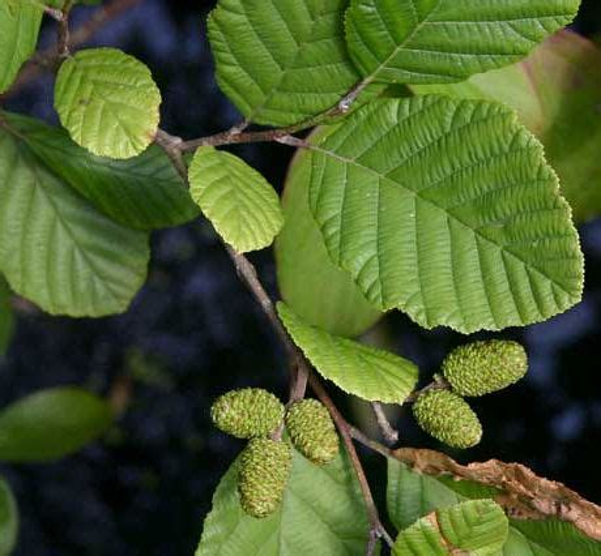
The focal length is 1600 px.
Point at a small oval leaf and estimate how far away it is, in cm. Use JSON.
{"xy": [353, 362], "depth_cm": 35.9}
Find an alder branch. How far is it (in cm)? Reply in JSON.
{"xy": [293, 354], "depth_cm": 37.3}
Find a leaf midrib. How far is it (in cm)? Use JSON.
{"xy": [439, 208], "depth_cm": 36.4}
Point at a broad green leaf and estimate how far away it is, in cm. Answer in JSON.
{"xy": [446, 213], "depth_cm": 36.4}
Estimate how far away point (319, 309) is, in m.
0.47
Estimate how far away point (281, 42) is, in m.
0.36
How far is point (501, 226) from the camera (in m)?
0.36
